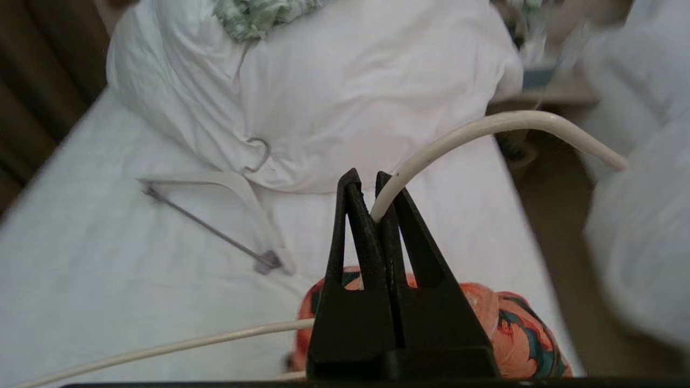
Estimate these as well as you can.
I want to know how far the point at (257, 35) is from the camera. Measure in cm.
Roughly 70.3 cm from the viewpoint.
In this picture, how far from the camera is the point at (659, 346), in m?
1.127 m, roughly.
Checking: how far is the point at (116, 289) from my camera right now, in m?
Around 0.675 m.
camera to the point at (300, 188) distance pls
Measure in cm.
About 81.0 cm from the camera.
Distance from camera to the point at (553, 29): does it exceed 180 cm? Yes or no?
No
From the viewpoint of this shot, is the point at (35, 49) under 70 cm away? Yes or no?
No
